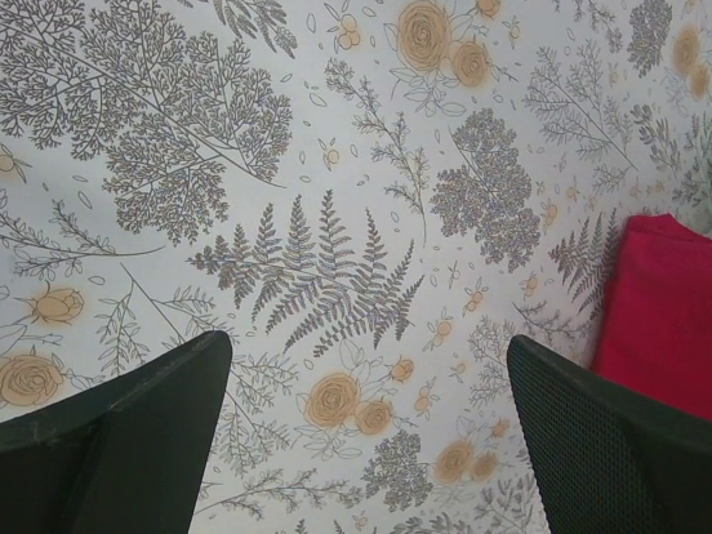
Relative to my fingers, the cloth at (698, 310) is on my right.
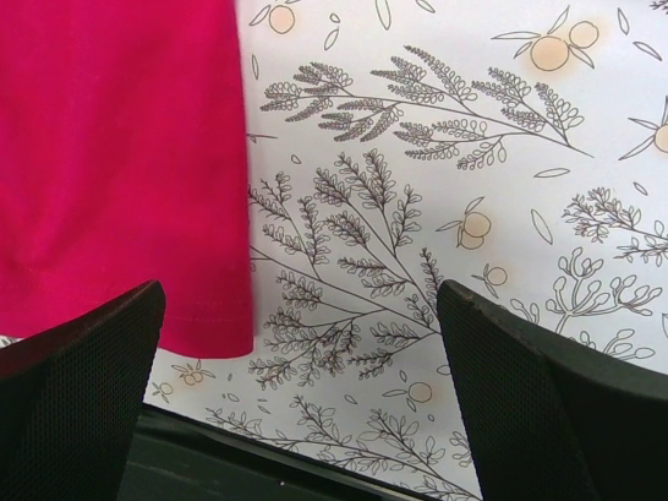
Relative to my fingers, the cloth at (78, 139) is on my left.
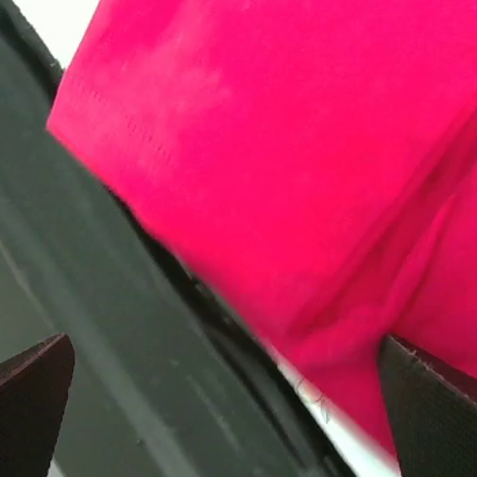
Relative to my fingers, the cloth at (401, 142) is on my right.
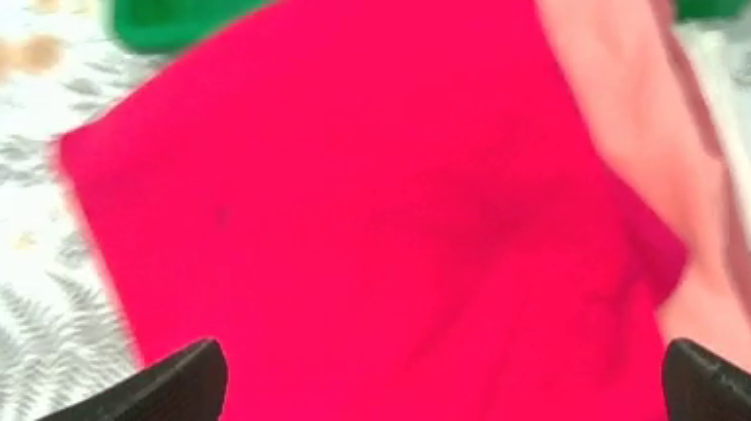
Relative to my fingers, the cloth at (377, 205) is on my left.
